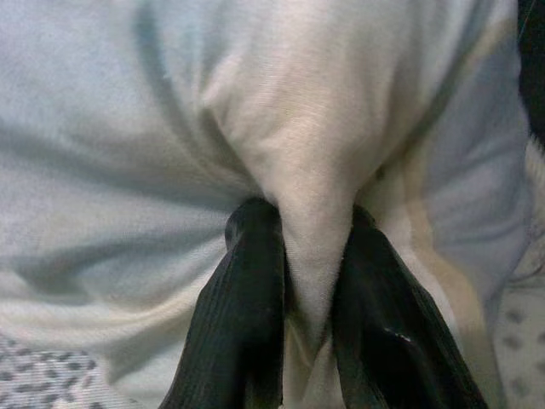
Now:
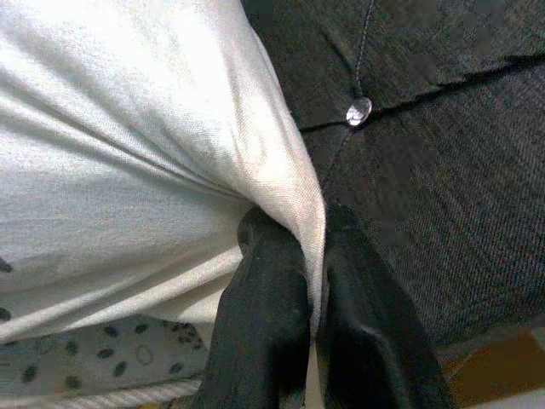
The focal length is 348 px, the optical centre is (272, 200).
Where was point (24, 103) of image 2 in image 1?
out of view
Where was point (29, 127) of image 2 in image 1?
out of view
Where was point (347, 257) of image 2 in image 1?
on the gripper
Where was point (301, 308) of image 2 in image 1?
on the gripper
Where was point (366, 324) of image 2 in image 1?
on the gripper
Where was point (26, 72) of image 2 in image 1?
out of view
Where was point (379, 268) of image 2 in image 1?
on the gripper
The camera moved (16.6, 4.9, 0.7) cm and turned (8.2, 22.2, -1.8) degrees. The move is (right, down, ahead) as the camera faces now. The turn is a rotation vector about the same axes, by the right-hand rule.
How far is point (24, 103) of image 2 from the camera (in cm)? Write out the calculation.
In image 1: out of view, so can't triangulate
Depth by eye ≈ 8.5 cm
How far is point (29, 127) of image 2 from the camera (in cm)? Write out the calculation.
In image 1: out of view, so can't triangulate
Depth by eye ≈ 8.6 cm
